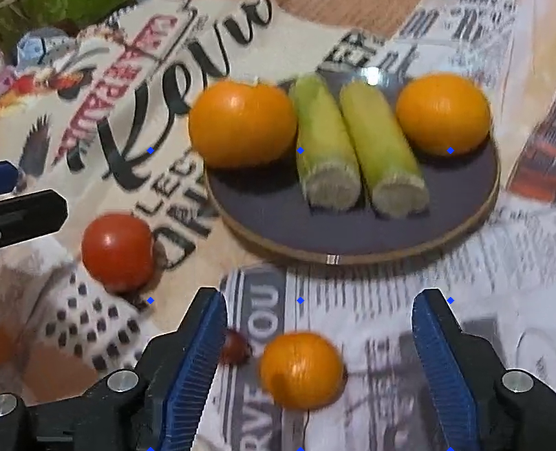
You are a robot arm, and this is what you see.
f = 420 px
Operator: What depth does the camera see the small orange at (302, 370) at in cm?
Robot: Around 17.9 cm.
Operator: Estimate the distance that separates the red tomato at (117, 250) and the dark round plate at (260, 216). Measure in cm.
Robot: Around 8.7 cm.
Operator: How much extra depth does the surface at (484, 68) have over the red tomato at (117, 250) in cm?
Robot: Around 8.7 cm.
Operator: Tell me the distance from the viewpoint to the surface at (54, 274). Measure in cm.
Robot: Around 27.3 cm.
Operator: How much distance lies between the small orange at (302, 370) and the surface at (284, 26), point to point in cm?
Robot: Around 36.7 cm.
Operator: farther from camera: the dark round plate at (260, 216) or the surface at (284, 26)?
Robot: The surface at (284, 26).
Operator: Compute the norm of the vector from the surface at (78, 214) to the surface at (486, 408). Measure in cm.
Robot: Around 30.9 cm.
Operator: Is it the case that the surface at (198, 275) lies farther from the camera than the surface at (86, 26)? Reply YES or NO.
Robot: NO.
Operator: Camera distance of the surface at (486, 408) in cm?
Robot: Around 6.9 cm.
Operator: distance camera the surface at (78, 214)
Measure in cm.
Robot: Around 30.5 cm.
